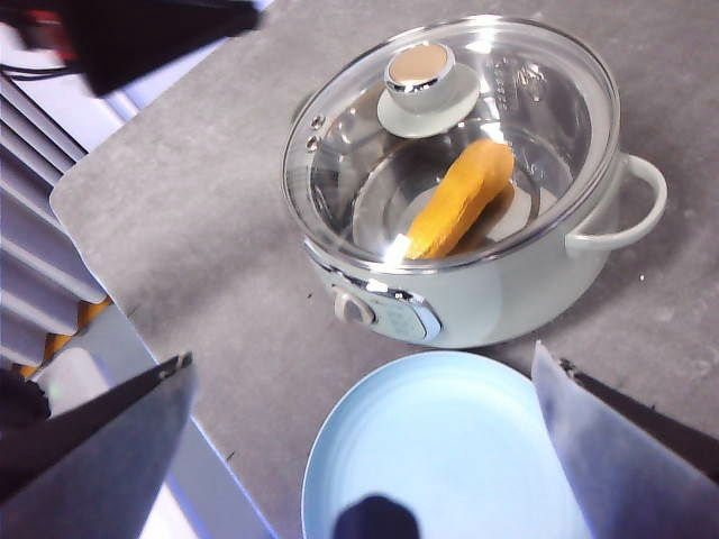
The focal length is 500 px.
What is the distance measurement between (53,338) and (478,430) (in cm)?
163.5

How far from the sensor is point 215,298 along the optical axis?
1.743ft

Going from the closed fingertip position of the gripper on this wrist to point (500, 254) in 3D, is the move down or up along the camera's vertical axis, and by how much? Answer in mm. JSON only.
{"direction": "up", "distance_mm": 34}

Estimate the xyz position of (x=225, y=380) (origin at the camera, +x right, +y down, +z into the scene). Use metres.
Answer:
(-0.134, 0.105, 0.474)

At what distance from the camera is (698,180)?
0.422 meters

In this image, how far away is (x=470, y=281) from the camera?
1.027 ft

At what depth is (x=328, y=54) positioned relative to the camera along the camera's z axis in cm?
69.4

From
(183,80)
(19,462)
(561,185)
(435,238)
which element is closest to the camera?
(19,462)

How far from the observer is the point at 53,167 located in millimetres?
1358

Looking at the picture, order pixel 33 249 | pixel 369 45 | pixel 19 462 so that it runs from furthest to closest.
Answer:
pixel 33 249 > pixel 369 45 > pixel 19 462

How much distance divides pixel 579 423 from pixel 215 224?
21.61 inches

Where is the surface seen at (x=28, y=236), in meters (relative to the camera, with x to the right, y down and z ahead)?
(-0.970, -0.091, 1.453)

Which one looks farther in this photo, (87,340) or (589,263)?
(87,340)

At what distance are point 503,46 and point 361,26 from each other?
373mm

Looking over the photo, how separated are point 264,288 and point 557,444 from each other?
44.1 centimetres

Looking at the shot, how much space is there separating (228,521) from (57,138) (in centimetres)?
152.4

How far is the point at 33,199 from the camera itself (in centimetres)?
141.8

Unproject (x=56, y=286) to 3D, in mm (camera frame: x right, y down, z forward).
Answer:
(-976, 59, 1595)

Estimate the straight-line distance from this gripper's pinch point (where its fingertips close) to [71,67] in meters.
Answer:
0.220

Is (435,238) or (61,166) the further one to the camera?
(61,166)

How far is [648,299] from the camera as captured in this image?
38.7 centimetres

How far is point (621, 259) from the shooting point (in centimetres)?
41.0

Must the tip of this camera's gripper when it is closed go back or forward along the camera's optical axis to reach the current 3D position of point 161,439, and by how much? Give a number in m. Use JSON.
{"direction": "back", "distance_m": 0.042}

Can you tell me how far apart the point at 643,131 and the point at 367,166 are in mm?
252

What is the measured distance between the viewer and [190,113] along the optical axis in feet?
2.388

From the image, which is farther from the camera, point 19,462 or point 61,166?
point 61,166

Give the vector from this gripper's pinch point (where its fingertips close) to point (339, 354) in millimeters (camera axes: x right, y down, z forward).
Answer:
(-25, 51, 316)
